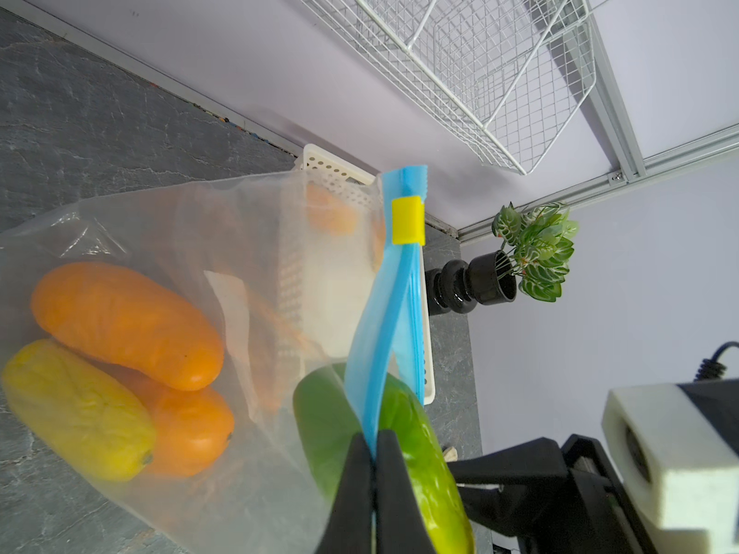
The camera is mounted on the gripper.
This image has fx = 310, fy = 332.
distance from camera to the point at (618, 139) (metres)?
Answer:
0.528 m
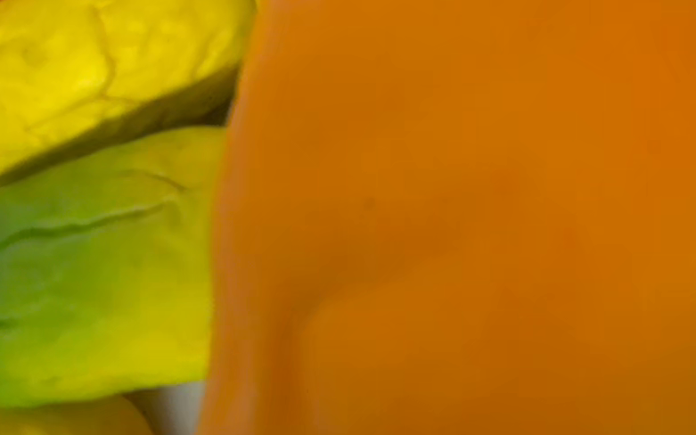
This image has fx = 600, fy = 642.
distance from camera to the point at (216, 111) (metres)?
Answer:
0.159 m
